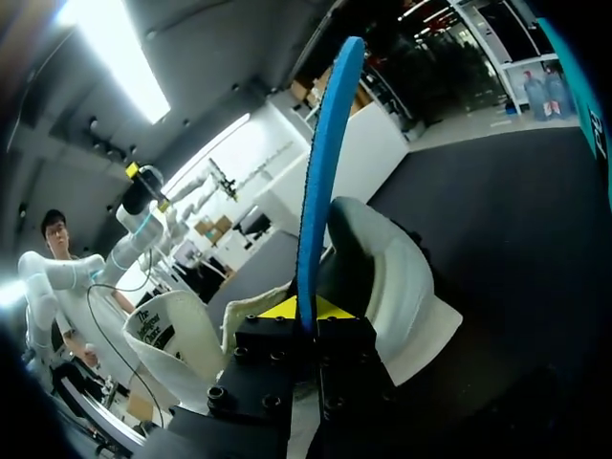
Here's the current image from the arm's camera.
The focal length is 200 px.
Of the two, the surface at <208, 277> and the surface at <304, 115>, the one nearest the camera is the surface at <208, 277>.
The distance between the lens and the surface at <293, 56> is 314 cm.
Between the surface at <212, 167> and the surface at <293, 109>, the distance is 400 cm.
The depth offset of the surface at <293, 109> relative to the surface at <212, 167> is 311 cm.
The camera's distance to the surface at <375, 108> comes out to 36 cm.
